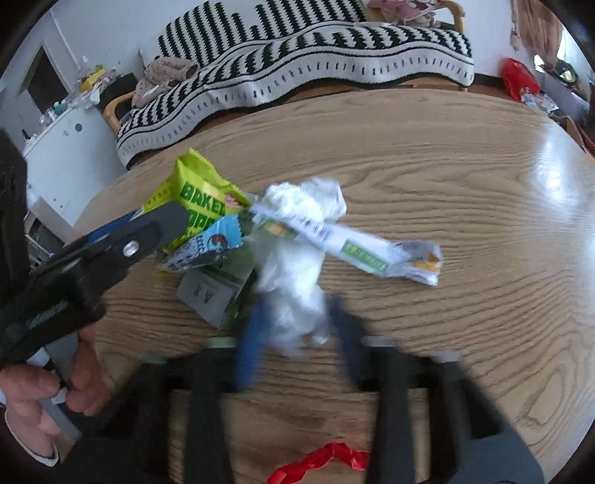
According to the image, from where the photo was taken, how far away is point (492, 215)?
0.417 feet

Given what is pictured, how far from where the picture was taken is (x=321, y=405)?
102mm

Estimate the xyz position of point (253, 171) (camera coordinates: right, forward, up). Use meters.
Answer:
(-0.048, 0.227, 0.076)

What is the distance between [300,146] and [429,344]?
0.214 m

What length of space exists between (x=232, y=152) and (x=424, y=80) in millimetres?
822

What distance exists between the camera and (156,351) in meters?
0.146

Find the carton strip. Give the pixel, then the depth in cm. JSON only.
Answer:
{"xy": [350, 242], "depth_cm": 11.5}

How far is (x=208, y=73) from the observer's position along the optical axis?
2.184 ft

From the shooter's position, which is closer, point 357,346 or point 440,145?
point 357,346

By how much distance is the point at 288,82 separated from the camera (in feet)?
2.113

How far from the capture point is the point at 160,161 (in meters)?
0.340

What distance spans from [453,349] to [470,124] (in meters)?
0.249

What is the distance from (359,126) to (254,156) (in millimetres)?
122

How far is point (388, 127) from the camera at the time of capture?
0.689ft

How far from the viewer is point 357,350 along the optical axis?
77 millimetres

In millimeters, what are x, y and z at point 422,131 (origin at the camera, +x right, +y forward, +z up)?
(130, 193, 119)

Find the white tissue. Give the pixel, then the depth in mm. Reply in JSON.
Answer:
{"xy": [298, 268], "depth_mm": 114}

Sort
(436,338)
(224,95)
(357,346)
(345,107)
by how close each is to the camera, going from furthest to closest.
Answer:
(224,95) → (345,107) → (436,338) → (357,346)

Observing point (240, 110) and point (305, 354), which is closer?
point (305, 354)
